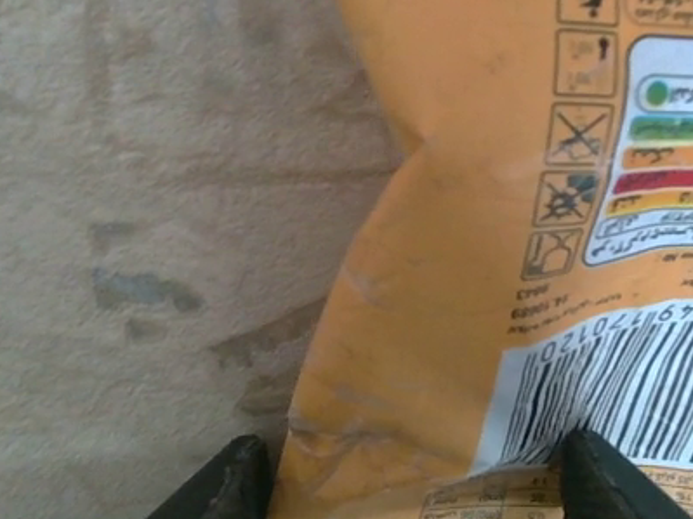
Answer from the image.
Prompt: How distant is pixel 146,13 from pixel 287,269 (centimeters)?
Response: 3.6 centimeters

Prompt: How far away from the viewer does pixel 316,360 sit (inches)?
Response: 3.4 inches

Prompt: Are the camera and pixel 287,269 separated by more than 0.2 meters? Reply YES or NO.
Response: NO

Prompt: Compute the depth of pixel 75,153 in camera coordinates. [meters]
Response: 0.080 meters

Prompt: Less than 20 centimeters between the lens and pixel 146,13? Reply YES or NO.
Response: YES

